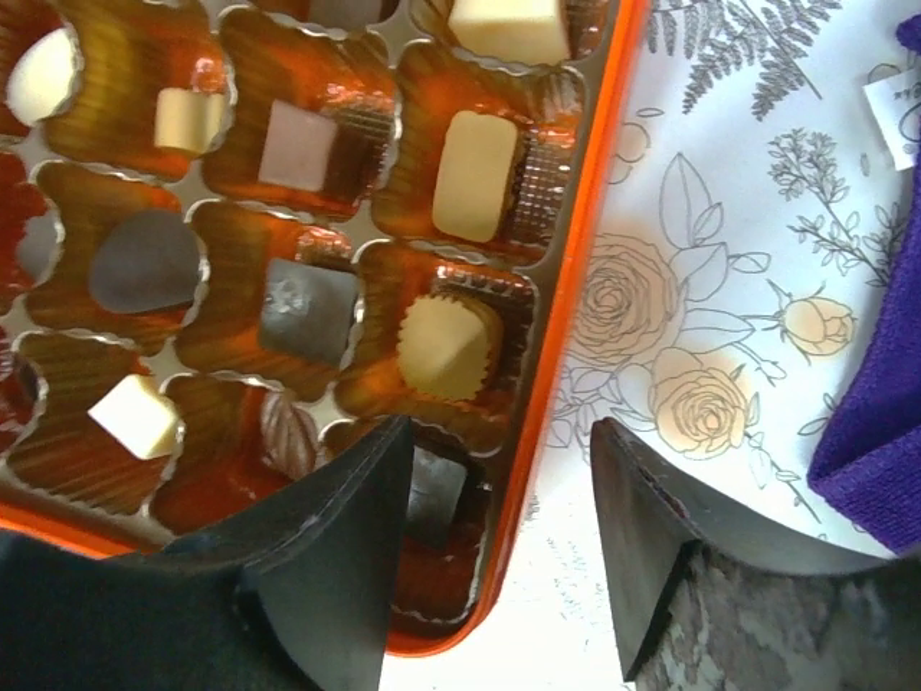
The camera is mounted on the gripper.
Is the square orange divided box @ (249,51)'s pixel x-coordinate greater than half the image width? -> no
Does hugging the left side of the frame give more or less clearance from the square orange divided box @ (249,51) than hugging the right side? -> less
